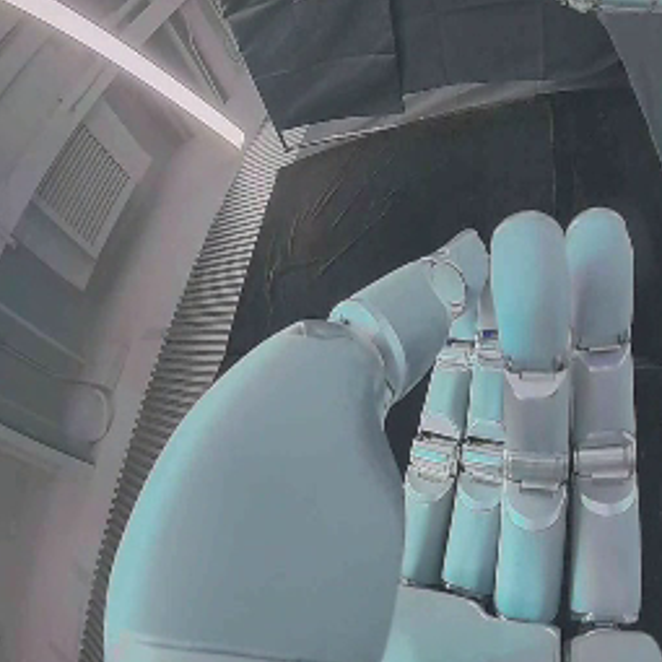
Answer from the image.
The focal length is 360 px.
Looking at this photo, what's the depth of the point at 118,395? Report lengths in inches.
About 57.7 in.
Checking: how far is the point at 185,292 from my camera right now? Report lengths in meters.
About 1.567 m.
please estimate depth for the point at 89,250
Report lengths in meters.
About 1.652 m.
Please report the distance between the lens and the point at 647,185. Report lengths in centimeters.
About 64.5 cm.
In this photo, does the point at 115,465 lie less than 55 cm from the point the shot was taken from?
No.
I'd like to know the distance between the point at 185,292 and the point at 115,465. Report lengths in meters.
About 0.678 m.
